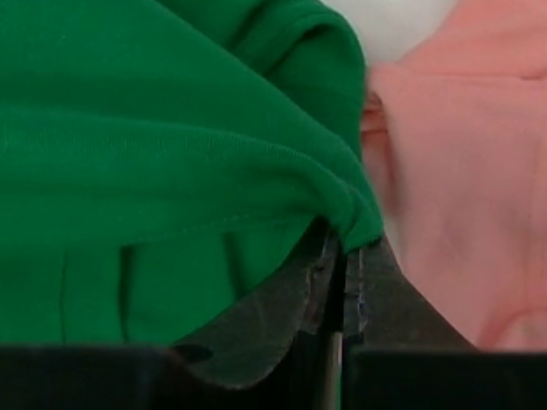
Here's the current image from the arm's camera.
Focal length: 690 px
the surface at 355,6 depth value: 25.7 cm
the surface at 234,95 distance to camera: 19.9 cm
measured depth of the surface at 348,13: 25.6 cm
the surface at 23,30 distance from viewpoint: 21.1 cm
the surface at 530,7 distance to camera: 24.5 cm
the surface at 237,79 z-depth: 20.0 cm
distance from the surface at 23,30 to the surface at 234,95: 6.6 cm
